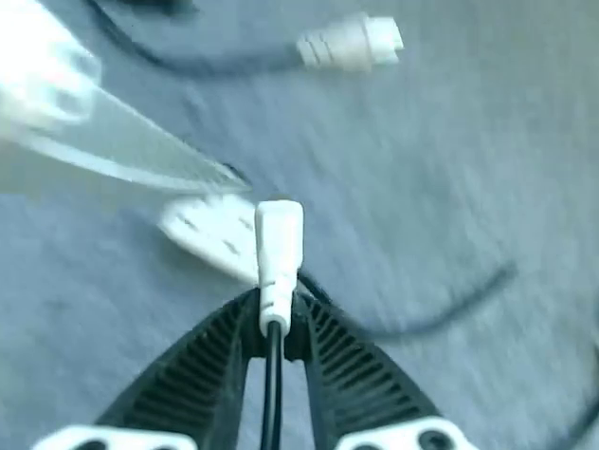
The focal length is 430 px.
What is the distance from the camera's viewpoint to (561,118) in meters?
0.232

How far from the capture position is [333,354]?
10.1cm

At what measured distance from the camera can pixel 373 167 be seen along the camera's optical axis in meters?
0.212

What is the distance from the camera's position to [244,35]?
22.8 centimetres

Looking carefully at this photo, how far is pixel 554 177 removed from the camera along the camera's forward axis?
0.221 metres

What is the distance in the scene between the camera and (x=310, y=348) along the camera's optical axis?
0.346 ft

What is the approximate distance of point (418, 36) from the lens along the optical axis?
23.8 cm

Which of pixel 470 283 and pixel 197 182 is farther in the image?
pixel 470 283

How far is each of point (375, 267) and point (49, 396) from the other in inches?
5.74

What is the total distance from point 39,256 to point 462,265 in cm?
19.0

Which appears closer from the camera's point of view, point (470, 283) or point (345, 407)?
point (345, 407)

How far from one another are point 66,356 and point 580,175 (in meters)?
0.260

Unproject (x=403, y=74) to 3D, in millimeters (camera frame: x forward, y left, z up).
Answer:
(230, -56, 81)

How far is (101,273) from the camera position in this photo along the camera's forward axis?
18.8cm

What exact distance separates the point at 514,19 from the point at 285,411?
24.8cm

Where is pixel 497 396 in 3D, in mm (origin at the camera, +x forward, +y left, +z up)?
(189, -88, -76)

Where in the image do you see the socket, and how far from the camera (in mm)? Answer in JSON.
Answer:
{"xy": [205, 232], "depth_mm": 183}

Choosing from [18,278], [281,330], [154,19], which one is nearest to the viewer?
[281,330]
